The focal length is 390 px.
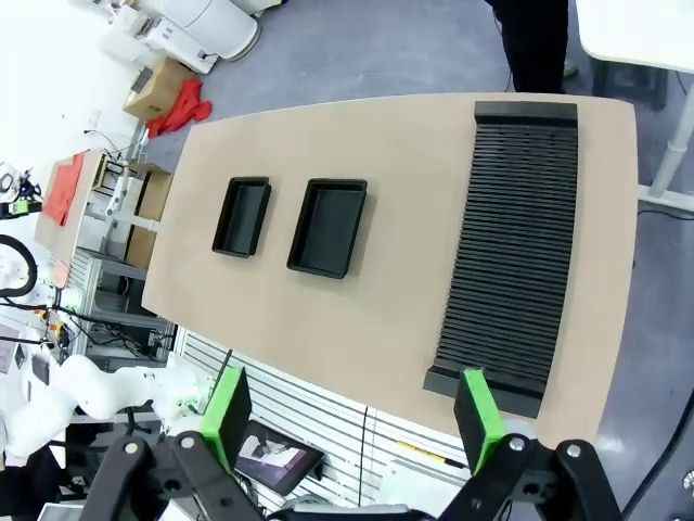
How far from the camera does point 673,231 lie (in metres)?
1.094

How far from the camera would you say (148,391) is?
939mm

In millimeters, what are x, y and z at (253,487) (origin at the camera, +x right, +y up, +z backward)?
(-238, -556, -870)

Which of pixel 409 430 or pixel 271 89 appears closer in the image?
pixel 409 430

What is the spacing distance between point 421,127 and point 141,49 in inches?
125.95

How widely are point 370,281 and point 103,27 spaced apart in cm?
372.2

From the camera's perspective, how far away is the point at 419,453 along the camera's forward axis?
2.348 ft

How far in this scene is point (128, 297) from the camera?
2354mm

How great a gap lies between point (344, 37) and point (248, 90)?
783 mm

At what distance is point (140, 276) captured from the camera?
2.004m

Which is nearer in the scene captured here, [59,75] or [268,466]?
[268,466]

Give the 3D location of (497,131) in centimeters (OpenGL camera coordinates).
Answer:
(25.6, 23.5, -59.2)

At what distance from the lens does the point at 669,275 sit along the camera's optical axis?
1.086m

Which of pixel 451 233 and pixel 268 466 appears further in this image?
pixel 268 466

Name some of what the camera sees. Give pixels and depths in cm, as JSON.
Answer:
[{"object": "rack", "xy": [512, 239], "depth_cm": 55.3}, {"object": "trays", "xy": [241, 216], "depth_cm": 91.1}]

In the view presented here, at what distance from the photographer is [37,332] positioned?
202.2 cm

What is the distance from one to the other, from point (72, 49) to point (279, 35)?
6.449ft

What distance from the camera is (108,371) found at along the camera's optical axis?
185.5 centimetres
